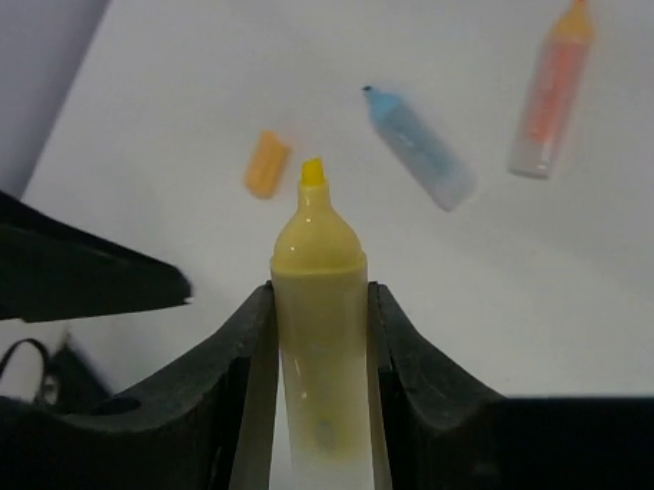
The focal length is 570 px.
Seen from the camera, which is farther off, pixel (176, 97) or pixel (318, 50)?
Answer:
Pixel (176, 97)
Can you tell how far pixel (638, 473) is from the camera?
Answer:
1.2 in
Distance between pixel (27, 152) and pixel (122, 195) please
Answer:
7.2 in
